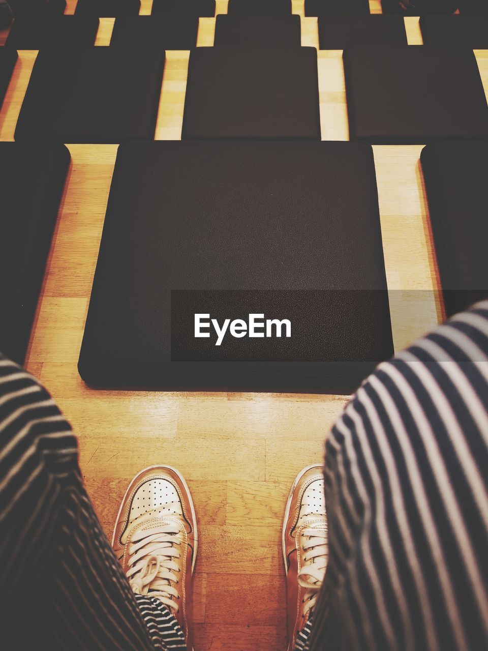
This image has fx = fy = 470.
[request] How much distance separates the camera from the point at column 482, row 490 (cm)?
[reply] ~22.9 cm.
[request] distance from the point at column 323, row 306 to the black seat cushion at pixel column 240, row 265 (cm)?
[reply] ~12.4 cm.
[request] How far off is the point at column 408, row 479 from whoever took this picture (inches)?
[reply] ~9.7 in.
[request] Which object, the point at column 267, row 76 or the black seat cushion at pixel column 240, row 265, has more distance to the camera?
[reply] The point at column 267, row 76.
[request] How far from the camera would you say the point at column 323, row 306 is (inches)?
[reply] ~23.9 in.
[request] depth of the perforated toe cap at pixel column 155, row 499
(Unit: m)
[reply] ~0.605 m.
